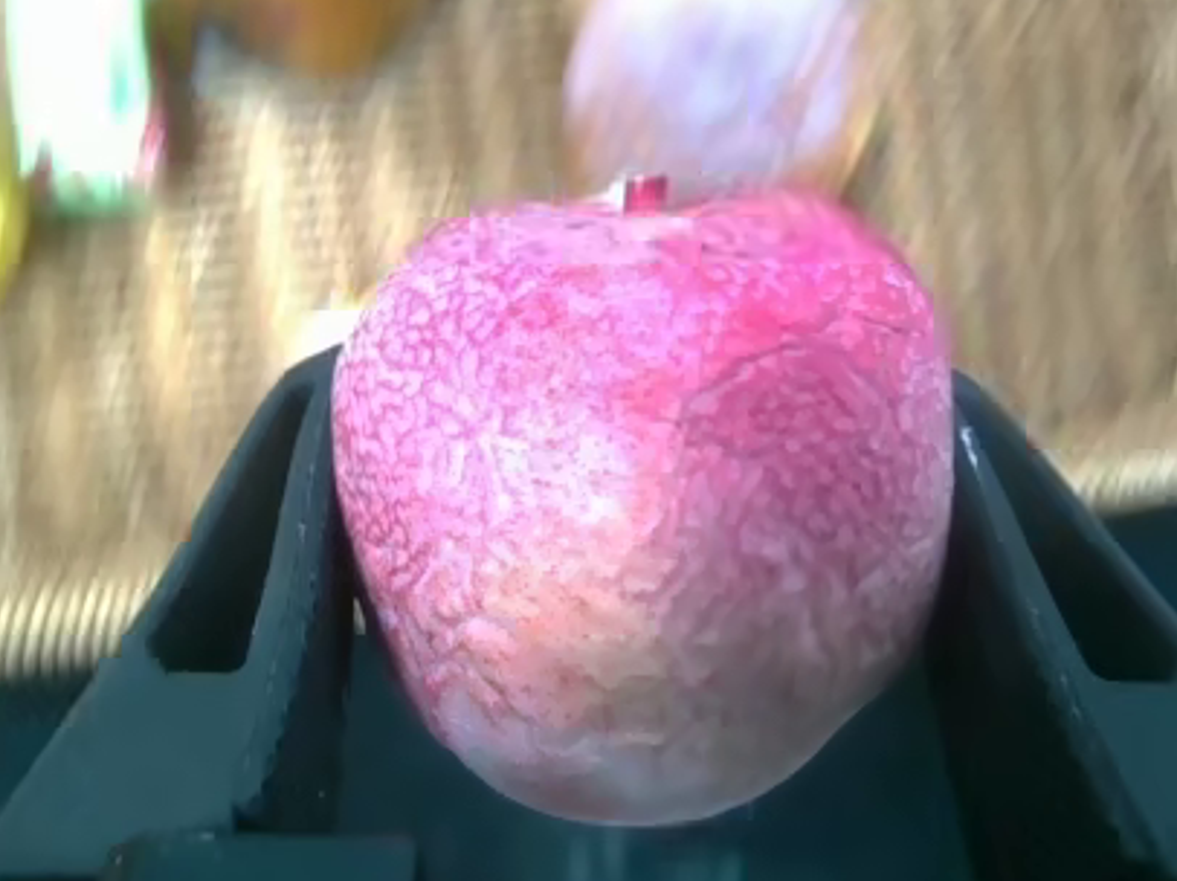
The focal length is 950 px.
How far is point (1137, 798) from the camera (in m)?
0.071
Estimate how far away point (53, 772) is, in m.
0.072
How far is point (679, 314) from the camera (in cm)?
8.4
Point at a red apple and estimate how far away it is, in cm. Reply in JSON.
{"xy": [642, 424], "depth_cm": 8.0}
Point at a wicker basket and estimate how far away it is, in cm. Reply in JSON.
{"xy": [1146, 181], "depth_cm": 26.7}
